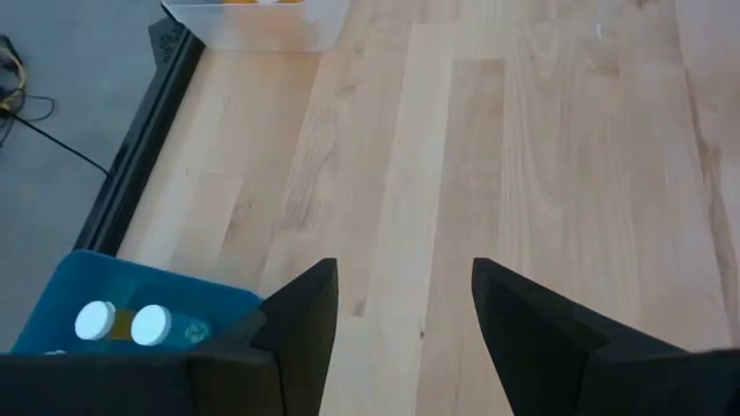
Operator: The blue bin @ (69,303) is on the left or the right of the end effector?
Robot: left
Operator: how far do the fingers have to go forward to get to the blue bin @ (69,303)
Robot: around 14.7 centimeters
